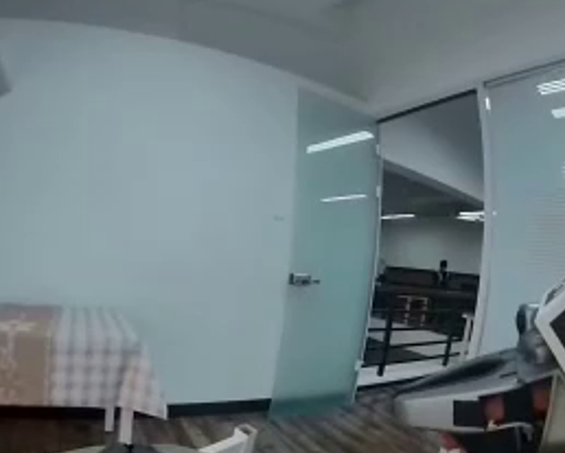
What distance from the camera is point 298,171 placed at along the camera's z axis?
2.538 metres

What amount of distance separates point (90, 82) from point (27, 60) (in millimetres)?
410

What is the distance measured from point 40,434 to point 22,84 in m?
2.062

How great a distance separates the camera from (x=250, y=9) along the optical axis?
2.505m

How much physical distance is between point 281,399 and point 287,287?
31.24 inches

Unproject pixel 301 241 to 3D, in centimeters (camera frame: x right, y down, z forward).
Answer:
(13.1, 10.6, 246.7)

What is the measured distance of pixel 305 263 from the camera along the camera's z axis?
2468 mm

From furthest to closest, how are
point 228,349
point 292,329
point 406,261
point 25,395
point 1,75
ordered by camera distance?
1. point 406,261
2. point 292,329
3. point 228,349
4. point 1,75
5. point 25,395

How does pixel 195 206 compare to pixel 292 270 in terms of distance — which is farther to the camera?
pixel 292 270

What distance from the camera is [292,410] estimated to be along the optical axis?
2.314 m

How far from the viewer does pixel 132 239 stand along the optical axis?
1.797 meters

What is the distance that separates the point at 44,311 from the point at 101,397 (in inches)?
23.03

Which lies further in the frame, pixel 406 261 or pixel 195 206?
pixel 406 261

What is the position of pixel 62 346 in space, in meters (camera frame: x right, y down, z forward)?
(-0.773, 0.438, 0.966)

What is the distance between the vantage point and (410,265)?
12.320ft

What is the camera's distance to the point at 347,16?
9.669 ft

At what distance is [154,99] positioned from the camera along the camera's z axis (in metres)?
1.945

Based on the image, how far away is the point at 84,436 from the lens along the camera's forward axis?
1.362 meters

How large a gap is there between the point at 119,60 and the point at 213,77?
2.079 feet

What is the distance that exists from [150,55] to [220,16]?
718 millimetres

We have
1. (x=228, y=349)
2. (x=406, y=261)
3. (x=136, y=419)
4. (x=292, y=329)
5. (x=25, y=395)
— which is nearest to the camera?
(x=25, y=395)

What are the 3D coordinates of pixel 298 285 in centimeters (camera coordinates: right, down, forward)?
(12.1, 40.0, 237.8)

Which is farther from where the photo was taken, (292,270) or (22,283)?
(292,270)
